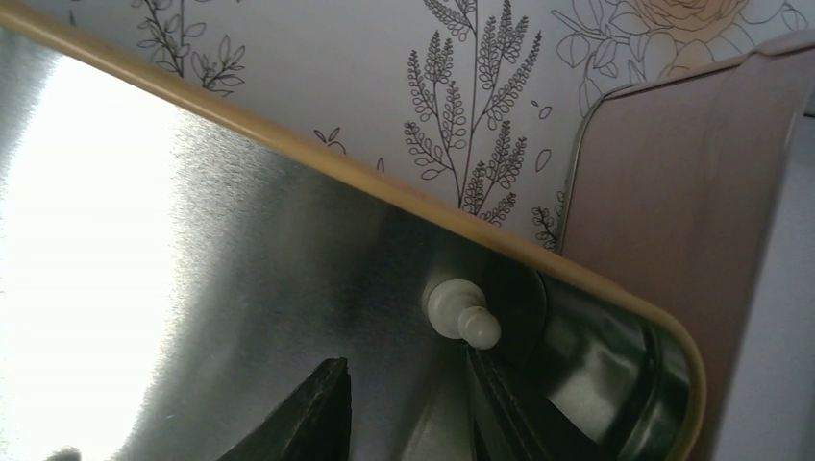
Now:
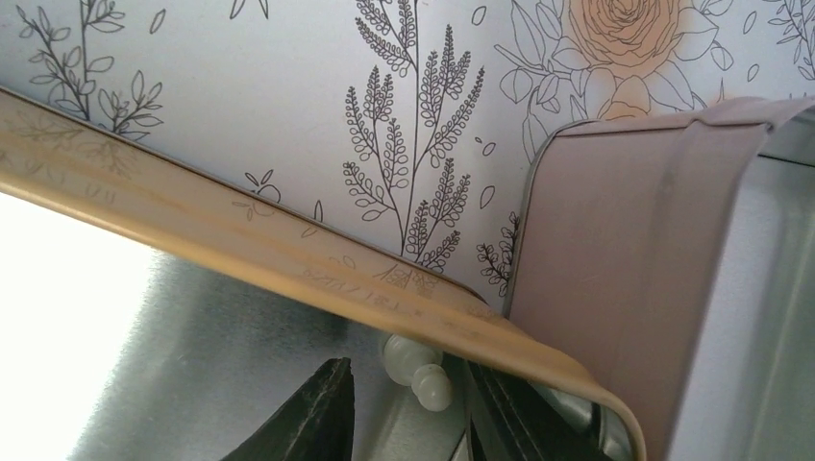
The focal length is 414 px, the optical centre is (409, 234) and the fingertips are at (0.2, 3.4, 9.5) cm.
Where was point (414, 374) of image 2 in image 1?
[459, 318]
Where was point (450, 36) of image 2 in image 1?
[507, 2]
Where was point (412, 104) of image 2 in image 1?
[471, 67]
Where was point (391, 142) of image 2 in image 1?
[450, 104]
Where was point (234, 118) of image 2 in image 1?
[307, 79]
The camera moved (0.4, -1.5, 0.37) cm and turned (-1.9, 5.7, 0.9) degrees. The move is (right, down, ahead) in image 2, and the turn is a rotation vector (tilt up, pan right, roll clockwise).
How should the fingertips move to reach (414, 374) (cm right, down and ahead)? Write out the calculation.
Same point in image 1: (459, 318)
Lens distortion: small
Without the rotation = (459, 318) rotated by (1.9, -5.7, -0.9) degrees = (419, 303)
Parallax in y = 303 - 374 = -71 px
Pixels from centre = 303 - 234 = 69 px
Depth = (focal length * move down - pixels from centre * move ahead) / parallax = (414 * (-1.5) - 69 * 0.37) / (-71) = (-621 - 25.53) / (-71) = -646.53 / (-71) = 9.1 cm
Right of the camera = (x - centre x) * depth / focal length = (414 - 409) * 9.1 / 414 = 0.1 cm
Down from the camera = (y - centre y) * depth / focal length = (374 - 234) * 9.1 / 414 = 3.1 cm
Offset = (right, down, depth) - fingertips = (0.1, 3.1, 9.1) - (0.2, 3.4, 9.5) = (-0.1, -0.3, -0.4) cm
Would closing now pinch that exact spot? yes
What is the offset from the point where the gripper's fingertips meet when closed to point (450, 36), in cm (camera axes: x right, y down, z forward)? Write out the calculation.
Same point in image 1: (507, 2)
Lens distortion: small
Without the rotation = (507, 2) rotated by (1.9, -5.7, -0.9) degrees = (462, -13)
Parallax in y = -13 - 36 = -49 px
Pixels from centre = -13 - 234 = -247 px
Depth = (focal length * move down - pixels from centre * move ahead) / parallax = (414 * (-1.5) - (-247) * 0.37) / (-49) = (-621 - (-91.39)) / (-49) = -529.61 / (-49) = 10.8 cm
Right of the camera = (x - centre x) * depth / focal length = (450 - 409) * 10.8 / 414 = 1.1 cm
Down from the camera = (y - centre y) * depth / focal length = (36 - 234) * 10.8 / 414 = -5.2 cm
Offset = (right, down, depth) - fingertips = (1.1, -5.2, 10.8) - (0.2, 3.4, 9.5) = (0.9, -8.6, 1.3) cm
Would closing now pinch that exact spot? no
